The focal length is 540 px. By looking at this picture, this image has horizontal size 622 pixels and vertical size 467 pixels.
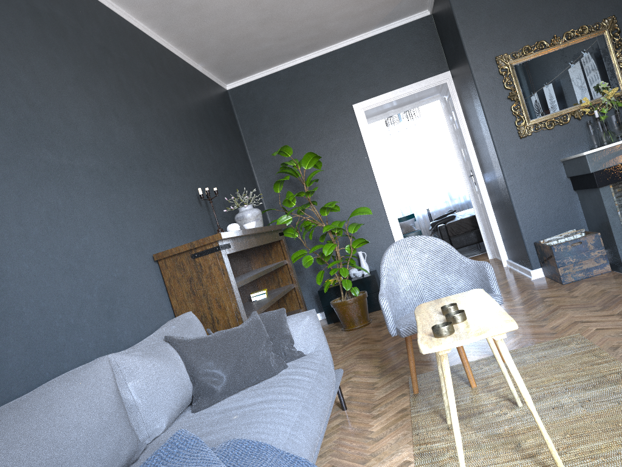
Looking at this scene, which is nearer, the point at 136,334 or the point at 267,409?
the point at 267,409

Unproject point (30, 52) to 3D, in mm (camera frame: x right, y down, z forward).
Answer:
(-1400, -945, 2690)

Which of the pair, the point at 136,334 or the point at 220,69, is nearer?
the point at 136,334

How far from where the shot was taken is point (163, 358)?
7.45 feet

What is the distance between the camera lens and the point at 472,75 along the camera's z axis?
493 centimetres

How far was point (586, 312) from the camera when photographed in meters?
3.42

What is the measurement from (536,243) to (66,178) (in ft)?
12.7

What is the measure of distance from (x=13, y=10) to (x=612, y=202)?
14.0 ft

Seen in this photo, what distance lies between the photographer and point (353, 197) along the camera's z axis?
20.6 ft

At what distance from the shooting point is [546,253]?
180 inches

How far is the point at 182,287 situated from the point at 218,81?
3565 millimetres

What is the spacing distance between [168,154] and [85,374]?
2.45 m

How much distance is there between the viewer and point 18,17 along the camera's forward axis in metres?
2.68

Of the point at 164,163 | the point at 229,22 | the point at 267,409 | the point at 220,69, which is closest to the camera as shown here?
the point at 267,409

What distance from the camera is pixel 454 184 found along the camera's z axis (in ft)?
34.3

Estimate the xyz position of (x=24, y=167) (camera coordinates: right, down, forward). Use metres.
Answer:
(-1.26, -0.33, 2.38)

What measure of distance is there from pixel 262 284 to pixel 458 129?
3.41 m

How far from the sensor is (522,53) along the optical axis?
4.82m

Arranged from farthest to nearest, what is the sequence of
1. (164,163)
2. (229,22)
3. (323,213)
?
(323,213)
(229,22)
(164,163)

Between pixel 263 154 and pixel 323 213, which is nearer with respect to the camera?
pixel 323 213

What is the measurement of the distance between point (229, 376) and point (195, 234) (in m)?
1.92

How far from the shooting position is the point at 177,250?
3234 millimetres

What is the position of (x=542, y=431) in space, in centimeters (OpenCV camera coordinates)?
(74, 61, 173)
